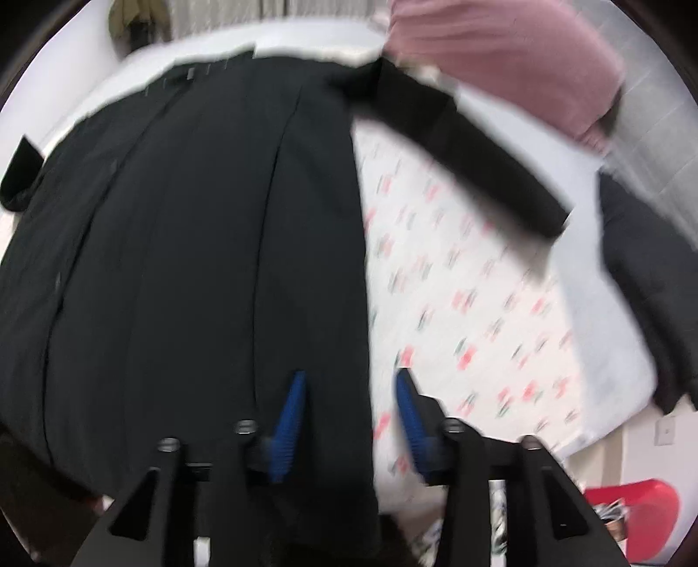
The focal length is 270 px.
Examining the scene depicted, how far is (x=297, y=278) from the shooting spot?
15.1 cm

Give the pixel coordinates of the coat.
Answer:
(183, 244)

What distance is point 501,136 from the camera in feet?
1.094

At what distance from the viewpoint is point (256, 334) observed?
0.133m

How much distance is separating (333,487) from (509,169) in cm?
27.7

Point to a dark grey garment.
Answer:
(646, 279)

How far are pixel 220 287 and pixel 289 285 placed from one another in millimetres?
41

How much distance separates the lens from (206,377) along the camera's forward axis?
11.7cm

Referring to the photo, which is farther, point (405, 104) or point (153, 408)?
point (405, 104)

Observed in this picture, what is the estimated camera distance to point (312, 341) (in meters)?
0.138

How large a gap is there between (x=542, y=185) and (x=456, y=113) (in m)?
0.113

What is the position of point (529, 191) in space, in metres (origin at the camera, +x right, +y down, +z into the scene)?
(0.160, -0.099, 0.183)

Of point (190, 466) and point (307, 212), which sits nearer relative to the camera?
point (190, 466)

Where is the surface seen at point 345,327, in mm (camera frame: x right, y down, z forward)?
(-3, 14, 148)

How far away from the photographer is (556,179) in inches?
12.15

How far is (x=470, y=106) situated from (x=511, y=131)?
0.093m

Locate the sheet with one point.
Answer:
(471, 305)

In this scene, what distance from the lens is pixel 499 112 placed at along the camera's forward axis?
37.7cm

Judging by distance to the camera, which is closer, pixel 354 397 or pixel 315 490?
pixel 315 490

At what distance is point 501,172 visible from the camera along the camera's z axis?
19.7cm
